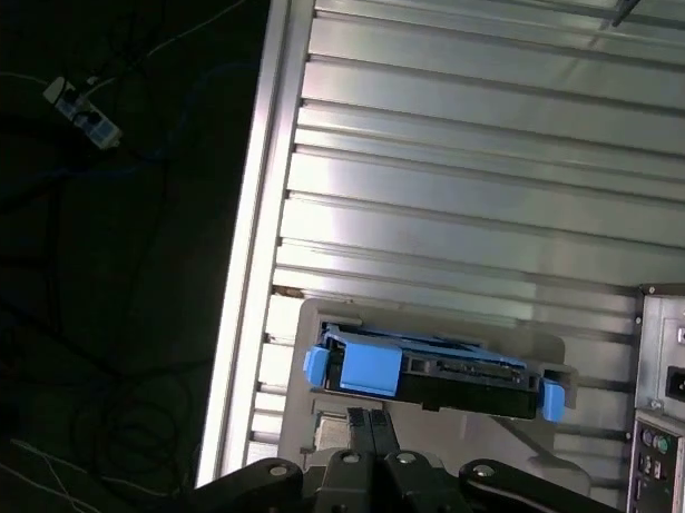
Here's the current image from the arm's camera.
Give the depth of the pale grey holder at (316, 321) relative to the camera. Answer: 13.6 inches.
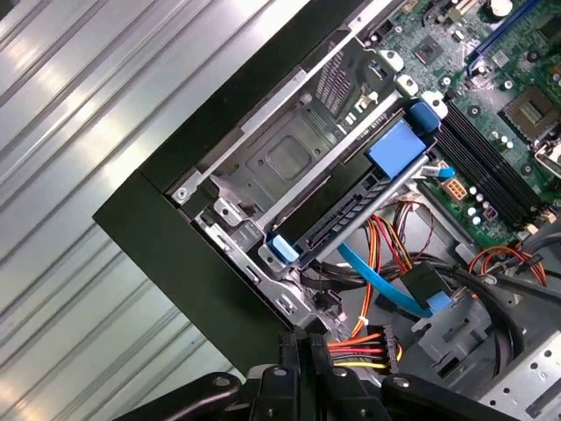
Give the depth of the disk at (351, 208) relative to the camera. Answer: 7.8 inches.
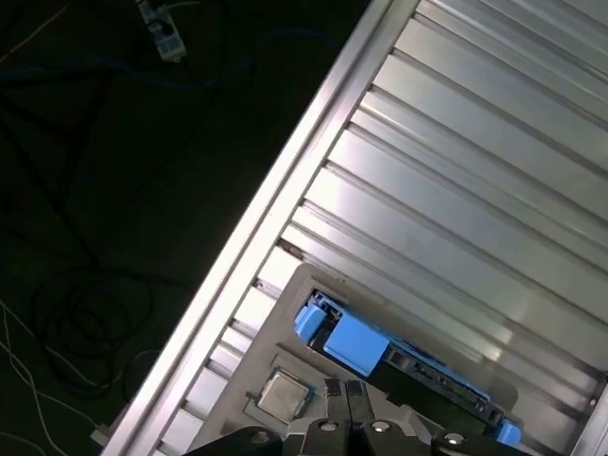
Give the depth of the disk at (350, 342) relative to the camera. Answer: 7.8 inches.
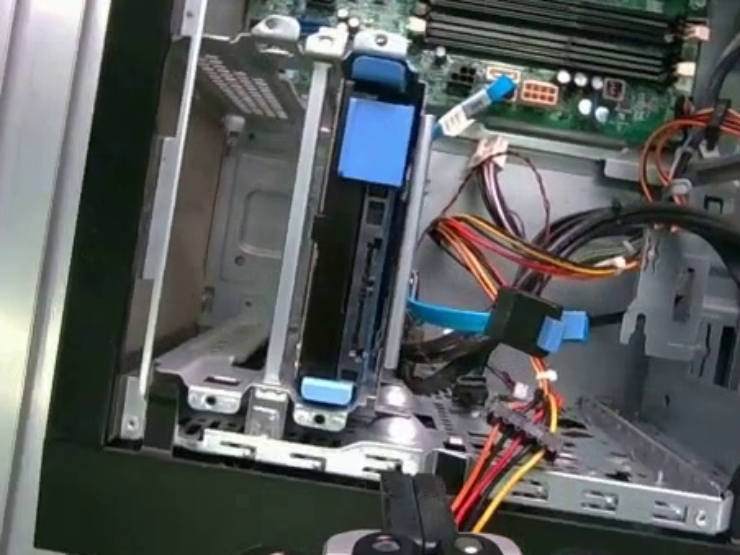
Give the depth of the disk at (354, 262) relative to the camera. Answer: 8.4 inches.
